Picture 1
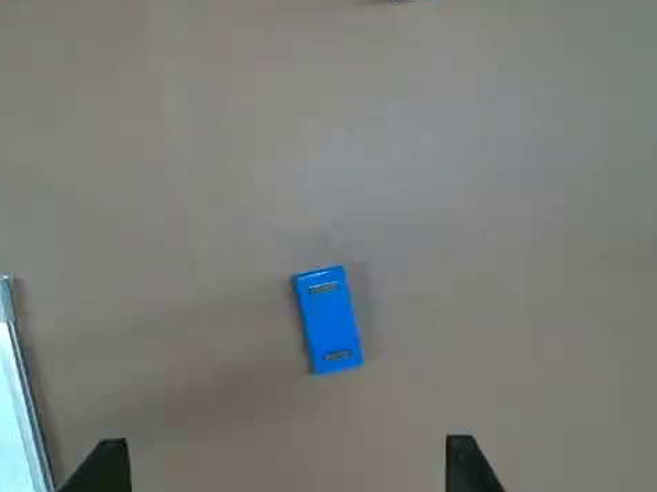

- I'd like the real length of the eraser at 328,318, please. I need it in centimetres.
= 11.0
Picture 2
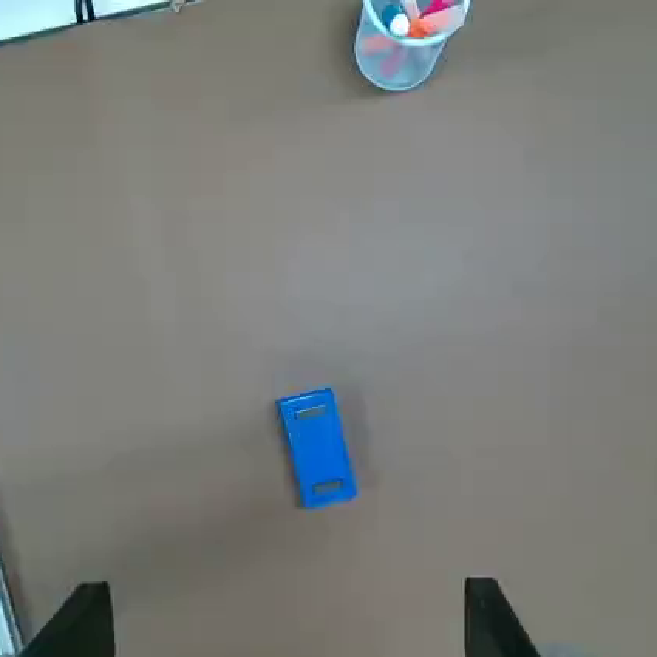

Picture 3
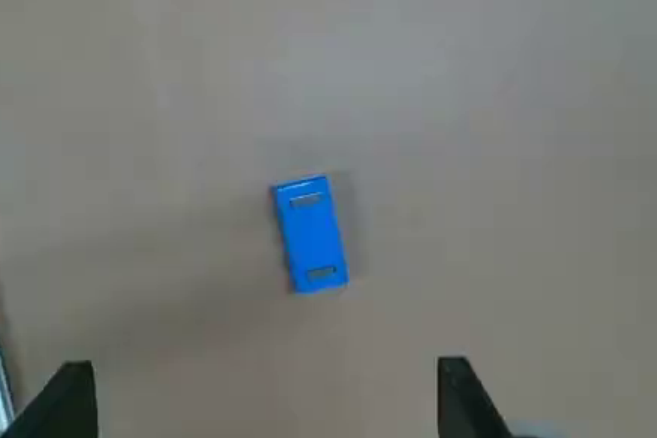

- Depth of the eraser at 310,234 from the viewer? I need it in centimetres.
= 55.8
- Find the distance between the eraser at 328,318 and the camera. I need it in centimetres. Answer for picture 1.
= 55.6
